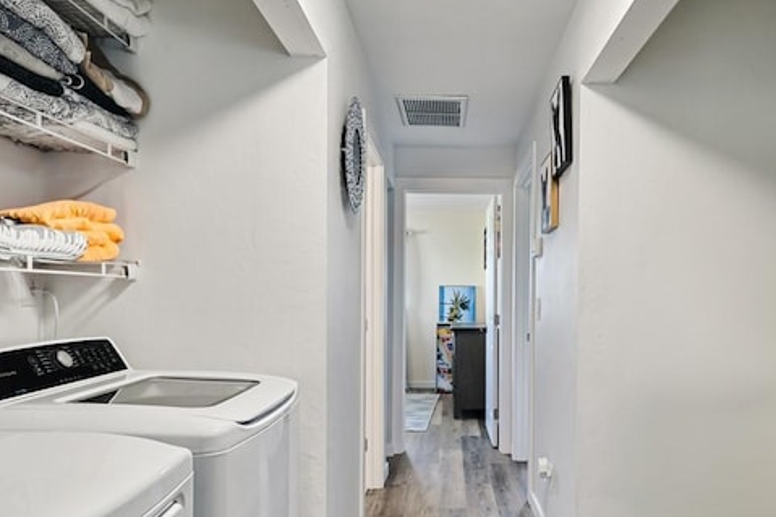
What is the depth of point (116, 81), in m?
1.477
